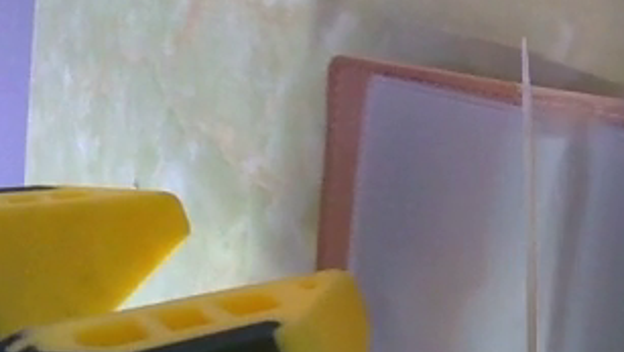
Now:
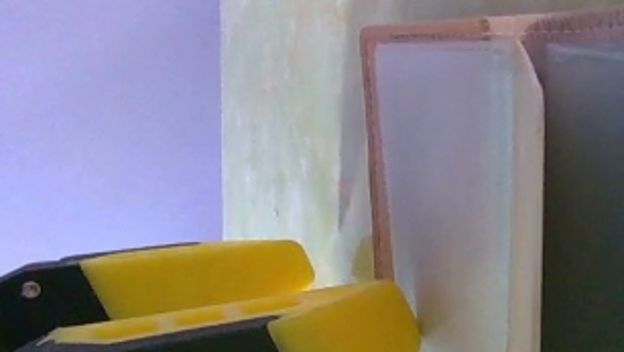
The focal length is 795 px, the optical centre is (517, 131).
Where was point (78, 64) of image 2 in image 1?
out of view
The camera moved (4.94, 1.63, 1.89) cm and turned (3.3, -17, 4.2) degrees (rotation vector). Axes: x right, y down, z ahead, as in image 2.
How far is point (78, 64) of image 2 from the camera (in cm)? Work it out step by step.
Same point in image 1: out of view, so can't triangulate
Depth by eye ≈ 53.1 cm
